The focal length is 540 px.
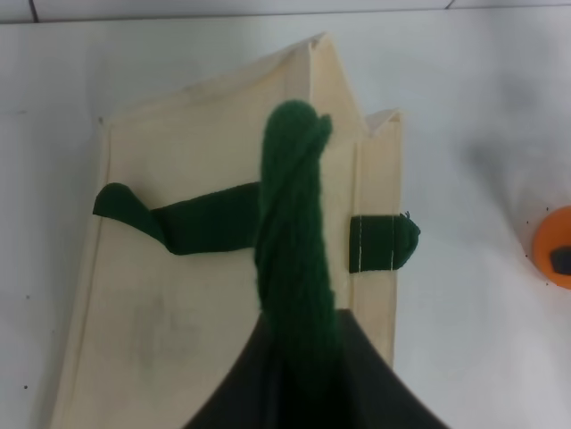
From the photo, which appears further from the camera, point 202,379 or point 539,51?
point 539,51

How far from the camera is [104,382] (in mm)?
390

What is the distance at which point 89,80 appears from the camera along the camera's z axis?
1.454 ft

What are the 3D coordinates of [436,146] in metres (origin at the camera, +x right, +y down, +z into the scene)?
(0.138, -0.069, 0.526)

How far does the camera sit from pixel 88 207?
42.4cm

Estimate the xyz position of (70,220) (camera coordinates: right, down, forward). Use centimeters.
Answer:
(-16.9, 0.2, 41.9)

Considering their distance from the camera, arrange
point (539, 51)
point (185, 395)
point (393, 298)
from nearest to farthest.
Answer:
point (185, 395) < point (393, 298) < point (539, 51)

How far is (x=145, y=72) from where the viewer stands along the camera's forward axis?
1.502 ft

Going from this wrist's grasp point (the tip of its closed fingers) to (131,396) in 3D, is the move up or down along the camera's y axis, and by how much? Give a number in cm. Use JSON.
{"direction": "down", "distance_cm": 9.4}

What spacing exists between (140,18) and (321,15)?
166 millimetres

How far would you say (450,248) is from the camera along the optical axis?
50.7cm

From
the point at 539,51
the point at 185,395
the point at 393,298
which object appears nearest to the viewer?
the point at 185,395

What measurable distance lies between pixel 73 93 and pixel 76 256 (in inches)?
5.12

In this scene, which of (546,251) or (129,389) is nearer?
(129,389)

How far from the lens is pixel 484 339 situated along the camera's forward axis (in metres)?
0.499

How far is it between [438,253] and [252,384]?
0.435 meters

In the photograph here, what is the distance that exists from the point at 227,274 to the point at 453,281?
225 millimetres

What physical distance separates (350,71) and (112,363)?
0.325 metres

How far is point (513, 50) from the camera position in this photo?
1.895 feet

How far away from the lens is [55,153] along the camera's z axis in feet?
1.395

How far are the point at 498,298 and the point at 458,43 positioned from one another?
0.257 m

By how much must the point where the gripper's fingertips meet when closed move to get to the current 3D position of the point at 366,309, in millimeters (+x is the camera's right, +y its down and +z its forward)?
(59, 46, 334)

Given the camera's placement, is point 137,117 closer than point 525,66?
Yes

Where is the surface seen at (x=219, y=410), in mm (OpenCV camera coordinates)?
(-11, 29, 83)

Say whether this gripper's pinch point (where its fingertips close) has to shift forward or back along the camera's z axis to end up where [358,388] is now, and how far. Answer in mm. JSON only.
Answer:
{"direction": "back", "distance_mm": 35}

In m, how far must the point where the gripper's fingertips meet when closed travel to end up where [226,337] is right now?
0.270

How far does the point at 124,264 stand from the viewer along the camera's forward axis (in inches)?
15.99
